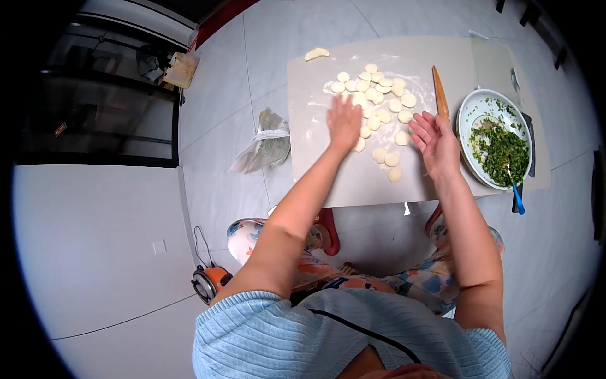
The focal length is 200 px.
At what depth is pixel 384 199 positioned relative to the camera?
1.429 feet

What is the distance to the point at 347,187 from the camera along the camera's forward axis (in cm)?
47.0

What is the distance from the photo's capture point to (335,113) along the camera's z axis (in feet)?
1.49

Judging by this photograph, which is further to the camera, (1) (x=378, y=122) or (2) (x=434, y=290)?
(1) (x=378, y=122)

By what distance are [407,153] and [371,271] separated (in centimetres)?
58.1

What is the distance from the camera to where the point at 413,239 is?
28.14 inches

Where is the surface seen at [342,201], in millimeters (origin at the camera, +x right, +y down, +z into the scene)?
(77, 15, 477)

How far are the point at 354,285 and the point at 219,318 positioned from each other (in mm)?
331

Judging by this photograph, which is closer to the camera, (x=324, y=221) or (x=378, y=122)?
(x=378, y=122)

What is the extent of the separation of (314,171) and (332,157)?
52 millimetres

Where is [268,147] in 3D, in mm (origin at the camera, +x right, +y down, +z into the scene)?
(-161, -186, 730)

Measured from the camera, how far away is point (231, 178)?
3.467 ft

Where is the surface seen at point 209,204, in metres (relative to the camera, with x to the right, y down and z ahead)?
(-0.664, 0.058, 1.167)

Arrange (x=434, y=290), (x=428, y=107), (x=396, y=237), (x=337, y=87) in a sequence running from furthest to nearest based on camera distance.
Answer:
(x=396, y=237)
(x=337, y=87)
(x=428, y=107)
(x=434, y=290)

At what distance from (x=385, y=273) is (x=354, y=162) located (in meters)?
0.56

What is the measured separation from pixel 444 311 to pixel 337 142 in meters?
0.46

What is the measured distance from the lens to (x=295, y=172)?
541 millimetres

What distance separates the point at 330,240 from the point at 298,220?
0.45 metres

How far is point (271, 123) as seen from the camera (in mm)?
719

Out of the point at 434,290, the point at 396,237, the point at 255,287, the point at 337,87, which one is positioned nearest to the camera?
the point at 255,287

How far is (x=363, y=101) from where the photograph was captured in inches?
17.02

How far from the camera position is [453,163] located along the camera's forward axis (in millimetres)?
252
